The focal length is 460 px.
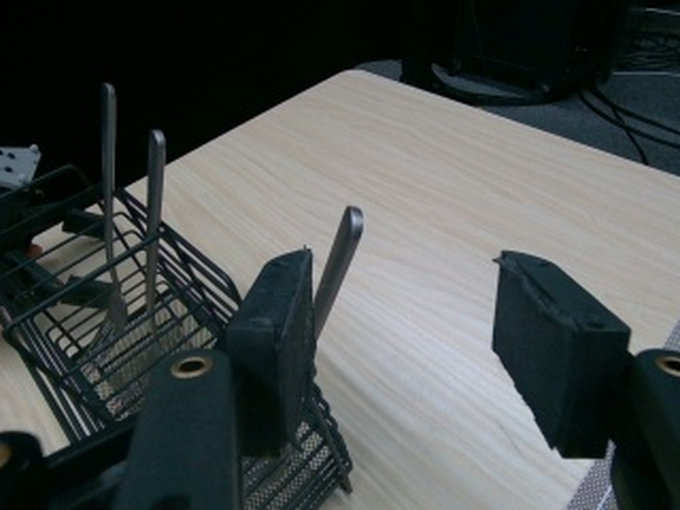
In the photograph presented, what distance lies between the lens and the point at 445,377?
303 millimetres

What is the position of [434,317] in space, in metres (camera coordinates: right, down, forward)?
(0.070, 0.046, 0.337)

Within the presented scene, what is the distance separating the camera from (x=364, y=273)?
379 millimetres

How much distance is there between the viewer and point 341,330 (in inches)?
13.51

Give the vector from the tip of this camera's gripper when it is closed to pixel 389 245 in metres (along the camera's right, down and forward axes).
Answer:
(0.028, -0.015, 0.285)

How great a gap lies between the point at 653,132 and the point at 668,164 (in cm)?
17.9

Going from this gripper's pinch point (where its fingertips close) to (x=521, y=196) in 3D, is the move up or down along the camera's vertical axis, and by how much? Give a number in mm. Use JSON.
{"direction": "up", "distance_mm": 60}

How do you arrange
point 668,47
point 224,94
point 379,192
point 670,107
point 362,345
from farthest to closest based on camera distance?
1. point 668,47
2. point 670,107
3. point 224,94
4. point 379,192
5. point 362,345

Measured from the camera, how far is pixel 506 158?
459 millimetres

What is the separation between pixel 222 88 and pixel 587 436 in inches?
53.58

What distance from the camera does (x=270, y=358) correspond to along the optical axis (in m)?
0.07

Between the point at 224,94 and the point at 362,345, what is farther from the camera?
the point at 224,94

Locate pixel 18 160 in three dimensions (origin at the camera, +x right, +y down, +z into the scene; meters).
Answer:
(-0.236, -0.070, 0.350)

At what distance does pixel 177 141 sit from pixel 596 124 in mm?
1347

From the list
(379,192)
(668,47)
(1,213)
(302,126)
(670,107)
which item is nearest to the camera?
(1,213)

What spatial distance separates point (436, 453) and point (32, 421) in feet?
0.91

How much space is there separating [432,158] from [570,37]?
4.463ft

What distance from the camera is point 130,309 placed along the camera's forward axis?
0.40 metres

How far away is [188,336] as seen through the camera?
0.34 metres

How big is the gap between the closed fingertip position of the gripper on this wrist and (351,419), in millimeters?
206

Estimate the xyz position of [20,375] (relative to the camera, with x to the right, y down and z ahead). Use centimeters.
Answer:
(-24.1, 9.1, 36.1)

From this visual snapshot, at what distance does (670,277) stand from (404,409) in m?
0.22

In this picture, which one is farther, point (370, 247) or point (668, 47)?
point (668, 47)

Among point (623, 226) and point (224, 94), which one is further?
point (224, 94)

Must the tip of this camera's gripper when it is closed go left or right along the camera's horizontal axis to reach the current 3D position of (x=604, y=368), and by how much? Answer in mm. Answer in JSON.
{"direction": "right", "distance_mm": 26}

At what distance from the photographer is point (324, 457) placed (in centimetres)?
27.1

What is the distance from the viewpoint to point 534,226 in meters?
0.39
